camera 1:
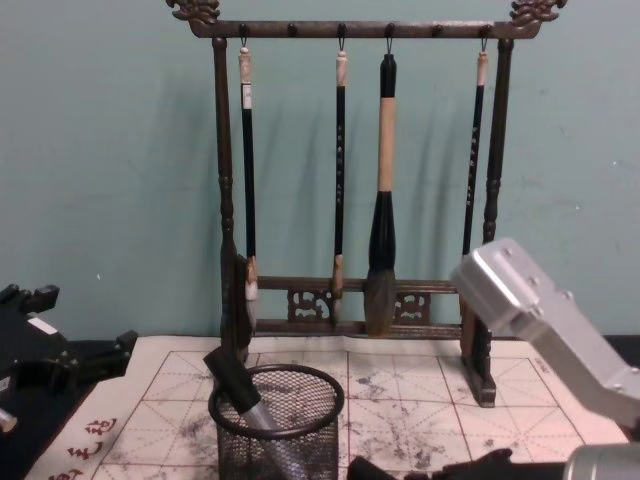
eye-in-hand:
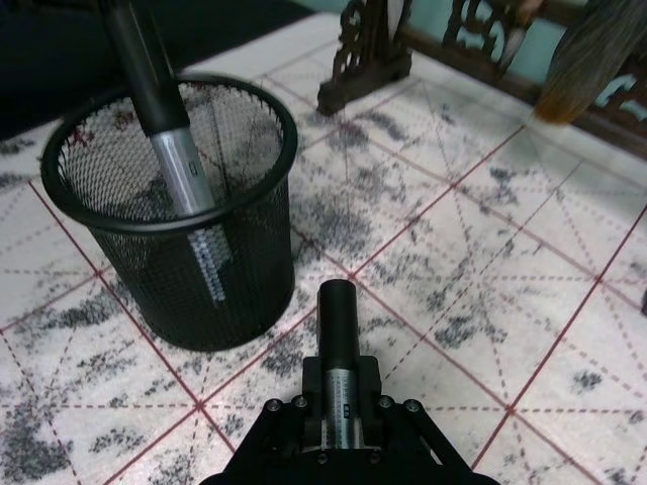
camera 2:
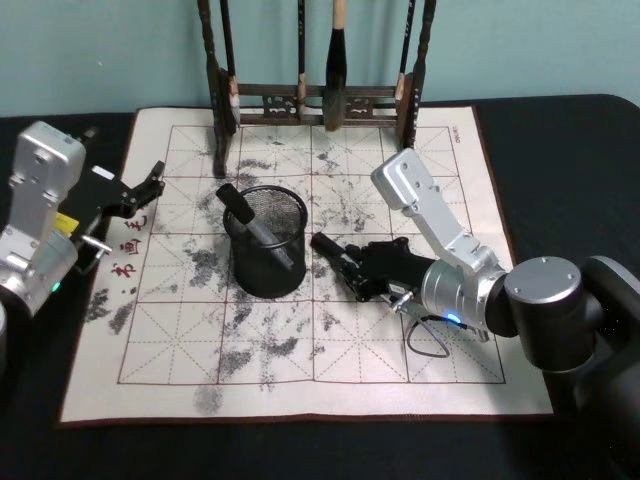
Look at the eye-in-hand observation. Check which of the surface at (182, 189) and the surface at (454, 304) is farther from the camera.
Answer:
surface at (454, 304)
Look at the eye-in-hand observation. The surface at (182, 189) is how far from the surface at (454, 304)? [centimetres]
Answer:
14.8
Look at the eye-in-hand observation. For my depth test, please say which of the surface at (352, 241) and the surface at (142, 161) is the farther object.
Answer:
surface at (352, 241)
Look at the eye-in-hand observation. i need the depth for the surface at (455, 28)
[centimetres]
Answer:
25.6
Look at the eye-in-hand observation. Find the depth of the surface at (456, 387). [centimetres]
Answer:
18.6
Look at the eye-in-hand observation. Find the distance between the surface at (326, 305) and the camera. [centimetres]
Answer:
17.0
